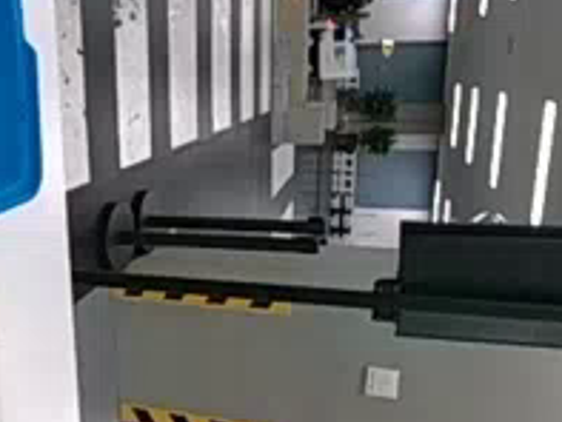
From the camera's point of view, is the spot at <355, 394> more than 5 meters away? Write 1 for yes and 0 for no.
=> 0
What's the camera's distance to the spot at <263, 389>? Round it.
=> The depth at the spot at <263, 389> is 2.7 meters.
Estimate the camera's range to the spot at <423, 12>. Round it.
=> The spot at <423, 12> is at a depth of 10.4 meters.
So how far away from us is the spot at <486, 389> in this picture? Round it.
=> The camera sees the spot at <486, 389> at a depth of 2.5 meters.
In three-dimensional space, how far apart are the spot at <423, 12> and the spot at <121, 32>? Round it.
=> The real-world distance between the spot at <423, 12> and the spot at <121, 32> is approximately 8.6 meters.
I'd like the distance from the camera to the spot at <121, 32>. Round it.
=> Relative to the camera, the spot at <121, 32> sits at a depth of 2.7 meters.
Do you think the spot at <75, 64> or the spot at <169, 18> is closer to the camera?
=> Between the spot at <169, 18> and the spot at <75, 64>, the nearer to the camera turns out to be the spot at <75, 64>.
